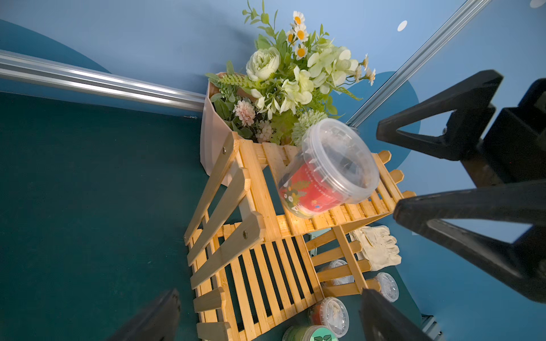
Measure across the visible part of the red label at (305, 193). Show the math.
Actual span: about 3.8 cm
Opposite edges: (290, 177), (323, 211)
Apparent span = sqrt((323 - 290)^2 + (211 - 177)^2) = 47 px
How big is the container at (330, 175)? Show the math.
Actual span: about 8.0 cm
Opposite edges: (279, 192), (367, 148)
Apparent span = sqrt((367 - 279)^2 + (192 - 148)^2) = 98 px
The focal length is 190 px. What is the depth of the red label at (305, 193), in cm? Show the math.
Distance from the camera = focal length * actual span / apparent span = 190 * 3.8 / 47 = 15.4 cm
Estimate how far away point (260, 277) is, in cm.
41.0
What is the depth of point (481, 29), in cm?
50.5
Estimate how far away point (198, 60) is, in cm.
41.9
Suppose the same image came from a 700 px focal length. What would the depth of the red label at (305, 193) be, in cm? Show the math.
Distance from the camera = focal length * actual span / apparent span = 700 * 3.8 / 47 = 56.6 cm
